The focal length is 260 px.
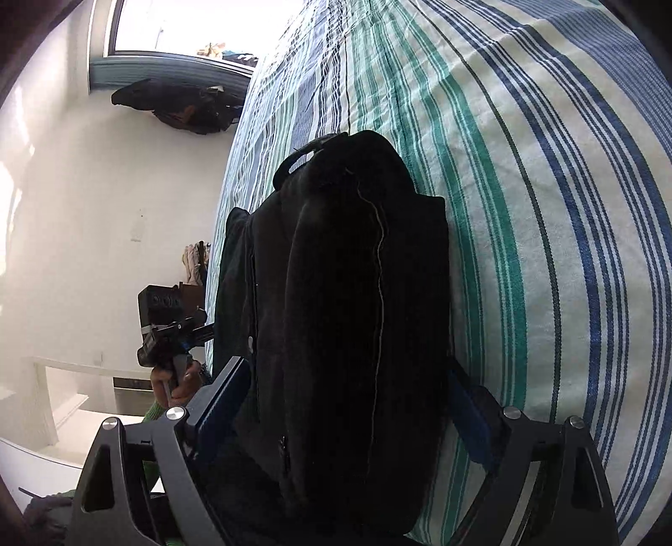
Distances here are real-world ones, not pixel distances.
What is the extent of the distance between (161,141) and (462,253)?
2723 mm

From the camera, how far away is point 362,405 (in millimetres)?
91

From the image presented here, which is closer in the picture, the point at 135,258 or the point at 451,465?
the point at 451,465

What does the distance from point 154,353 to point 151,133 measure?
258.1cm

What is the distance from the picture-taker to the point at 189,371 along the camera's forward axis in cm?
32.1

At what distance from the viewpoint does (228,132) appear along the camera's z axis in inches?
83.94

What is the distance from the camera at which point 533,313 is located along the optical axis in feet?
0.27

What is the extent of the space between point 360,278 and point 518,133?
0.11m

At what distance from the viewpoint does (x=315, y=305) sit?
3.55 inches

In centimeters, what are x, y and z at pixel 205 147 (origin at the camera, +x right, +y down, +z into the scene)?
(-131.3, -137.3, 198.9)

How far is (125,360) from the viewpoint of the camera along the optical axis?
60.46 inches

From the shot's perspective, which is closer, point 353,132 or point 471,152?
point 471,152

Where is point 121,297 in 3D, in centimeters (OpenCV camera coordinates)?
(-178.5, 6.9, 154.5)

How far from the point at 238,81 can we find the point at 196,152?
854 mm

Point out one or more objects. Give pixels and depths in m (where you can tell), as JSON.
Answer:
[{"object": "dark garment", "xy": [181, 105], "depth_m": 1.530}, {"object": "black backpack", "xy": [345, 315], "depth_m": 0.092}, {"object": "window", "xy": [189, 25]}]

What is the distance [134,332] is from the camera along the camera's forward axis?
160.5 centimetres

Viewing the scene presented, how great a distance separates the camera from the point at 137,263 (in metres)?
1.63

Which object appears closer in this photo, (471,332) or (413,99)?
(471,332)
